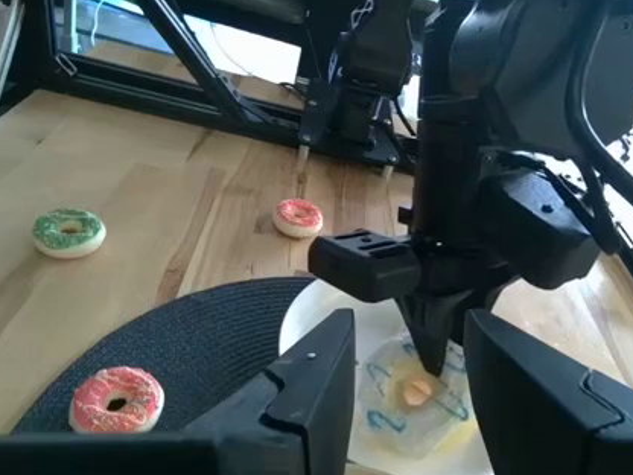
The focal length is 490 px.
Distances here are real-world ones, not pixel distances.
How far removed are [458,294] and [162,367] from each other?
0.207 meters

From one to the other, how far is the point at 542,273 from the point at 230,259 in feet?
0.934

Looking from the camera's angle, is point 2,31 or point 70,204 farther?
point 2,31

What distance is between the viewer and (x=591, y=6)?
0.562 ft

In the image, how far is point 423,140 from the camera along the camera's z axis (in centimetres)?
26.0

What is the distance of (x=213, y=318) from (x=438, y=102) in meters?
0.238

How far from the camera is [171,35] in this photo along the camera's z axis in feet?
1.876

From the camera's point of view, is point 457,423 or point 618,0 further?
point 457,423

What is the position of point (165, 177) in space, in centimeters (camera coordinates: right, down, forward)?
(-15.2, -6.1, 52.1)

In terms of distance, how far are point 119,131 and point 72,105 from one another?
7.3 cm

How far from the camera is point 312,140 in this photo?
1.980 ft

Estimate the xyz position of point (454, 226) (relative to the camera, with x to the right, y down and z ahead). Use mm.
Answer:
(75, -6, 259)

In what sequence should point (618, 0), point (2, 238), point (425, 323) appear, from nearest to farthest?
point (618, 0) → point (425, 323) → point (2, 238)

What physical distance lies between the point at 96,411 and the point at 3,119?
386mm

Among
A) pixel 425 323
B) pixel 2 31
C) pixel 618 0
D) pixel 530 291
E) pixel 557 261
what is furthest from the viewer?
pixel 2 31

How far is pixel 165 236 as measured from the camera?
0.451m

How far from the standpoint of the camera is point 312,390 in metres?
0.068

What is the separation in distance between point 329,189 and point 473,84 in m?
0.378

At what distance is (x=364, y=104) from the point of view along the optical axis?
600 millimetres

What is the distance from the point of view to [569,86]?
0.579ft

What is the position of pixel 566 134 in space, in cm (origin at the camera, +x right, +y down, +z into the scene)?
(9.8, -4.0, 18.3)

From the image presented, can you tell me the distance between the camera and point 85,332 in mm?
355
